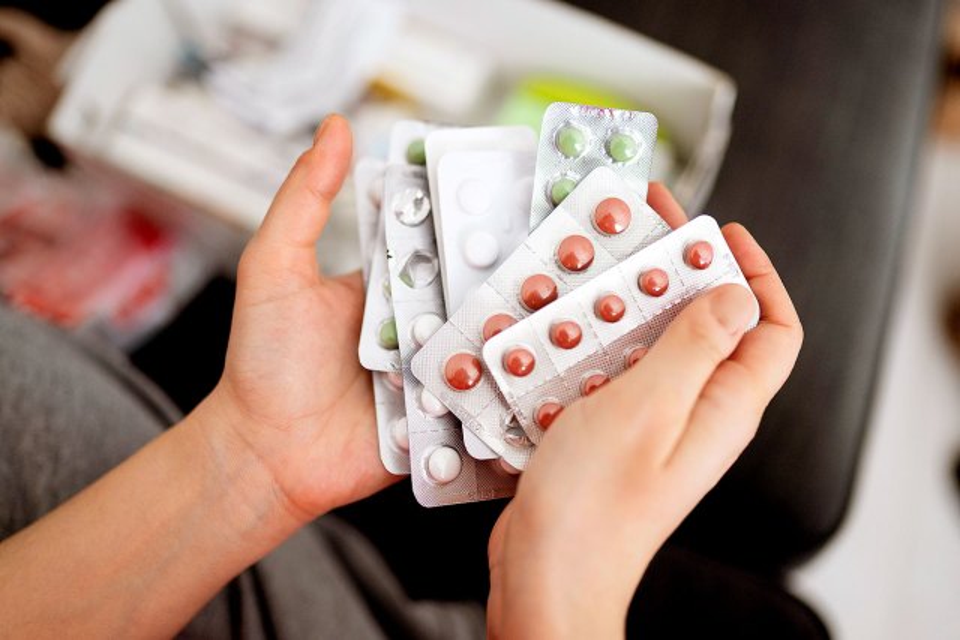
If you measured the white blister pack near (413, 333) with a tape, what would you get along its longest side (m)? It's 0.105 meters long.
What's the depth of the white blister pack near (413, 333) in this frame (m)? The depth is 0.313 meters.
